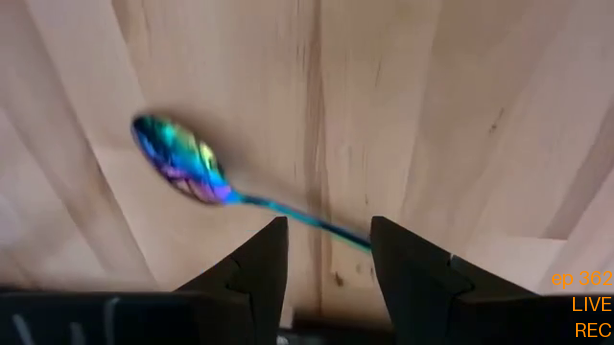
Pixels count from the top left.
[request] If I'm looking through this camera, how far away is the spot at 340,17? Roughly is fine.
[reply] around 12 cm
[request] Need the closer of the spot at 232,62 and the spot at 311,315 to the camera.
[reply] the spot at 232,62
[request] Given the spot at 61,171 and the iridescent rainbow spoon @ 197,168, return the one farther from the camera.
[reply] the spot at 61,171
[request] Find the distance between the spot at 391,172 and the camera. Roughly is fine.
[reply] around 16 cm
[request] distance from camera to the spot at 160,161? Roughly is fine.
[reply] around 16 cm
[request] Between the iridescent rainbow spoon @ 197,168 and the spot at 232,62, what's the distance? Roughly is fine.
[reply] around 6 cm
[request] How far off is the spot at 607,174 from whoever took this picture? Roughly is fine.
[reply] around 15 cm
